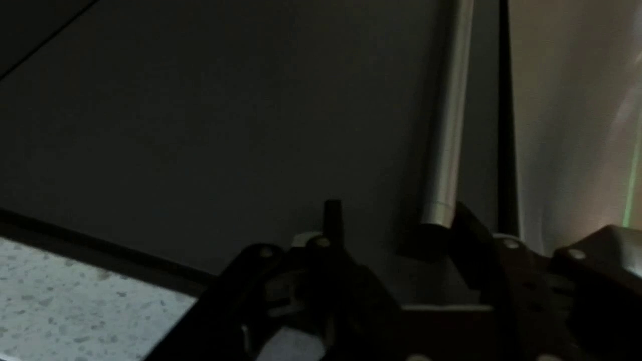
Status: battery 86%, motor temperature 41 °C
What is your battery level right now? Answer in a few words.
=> 86%
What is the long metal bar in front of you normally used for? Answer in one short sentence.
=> It is a handle for pulling something open.
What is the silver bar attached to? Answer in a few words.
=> A dark, flat panel
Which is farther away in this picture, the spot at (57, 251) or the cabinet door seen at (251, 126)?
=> the cabinet door seen at (251, 126)
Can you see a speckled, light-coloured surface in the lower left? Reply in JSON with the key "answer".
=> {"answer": "yes"}
